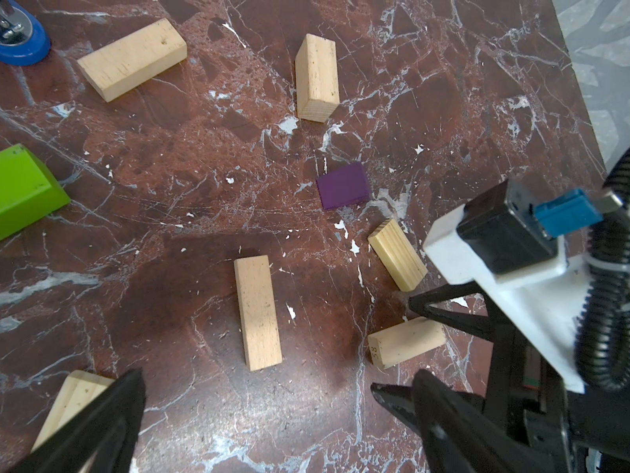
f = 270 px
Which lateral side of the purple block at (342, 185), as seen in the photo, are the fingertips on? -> left
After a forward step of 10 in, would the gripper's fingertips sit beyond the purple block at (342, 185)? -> yep
